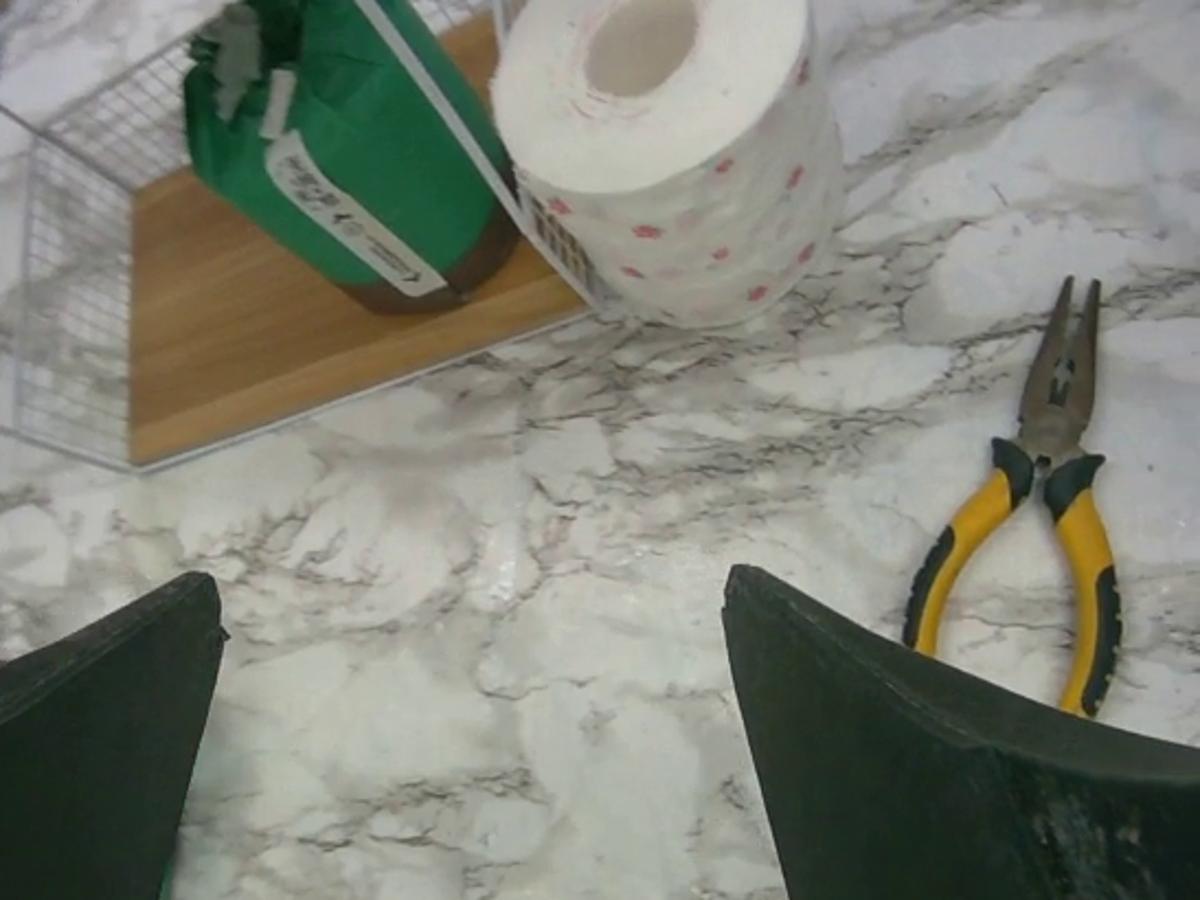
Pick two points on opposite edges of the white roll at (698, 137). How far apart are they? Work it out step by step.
Physical span ≈ 12.5 cm
Opposite edges: (503, 137), (839, 137)
Apparent span = 839 − 503 = 336 px
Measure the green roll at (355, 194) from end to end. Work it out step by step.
Physical span ≈ 15.0 cm
Opposite edges: (221, 15), (439, 306)
Apparent span = √((439 − 221)² + (306 − 15)²) = 364 px
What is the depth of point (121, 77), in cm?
61.2
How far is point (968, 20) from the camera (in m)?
0.36
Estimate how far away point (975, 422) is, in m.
0.32
